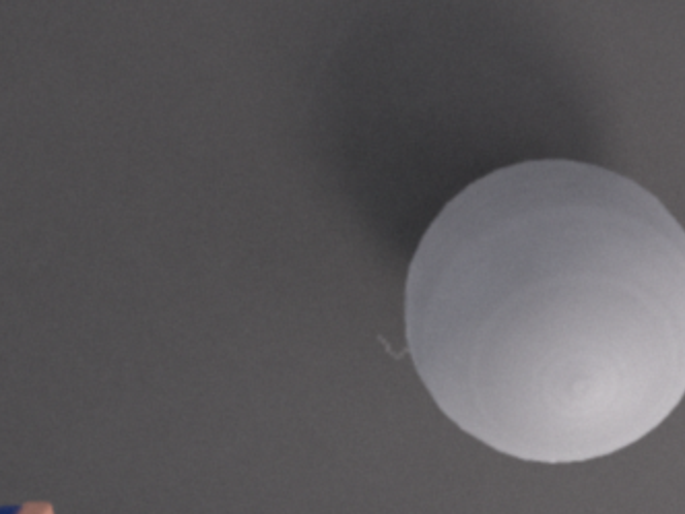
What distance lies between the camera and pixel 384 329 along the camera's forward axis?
0.145 meters

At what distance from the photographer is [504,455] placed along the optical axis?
6.03 inches

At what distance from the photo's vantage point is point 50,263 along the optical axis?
0.143 m

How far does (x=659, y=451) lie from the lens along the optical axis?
0.497ft

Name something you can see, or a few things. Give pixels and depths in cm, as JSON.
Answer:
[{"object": "ball", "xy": [556, 310], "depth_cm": 10.0}]

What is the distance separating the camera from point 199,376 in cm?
15.0

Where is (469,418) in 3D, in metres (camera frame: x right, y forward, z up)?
(0.016, 0.111, -0.020)

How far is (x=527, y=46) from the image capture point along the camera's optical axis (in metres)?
0.126

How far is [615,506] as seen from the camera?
157 mm

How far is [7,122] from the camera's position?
5.30 inches
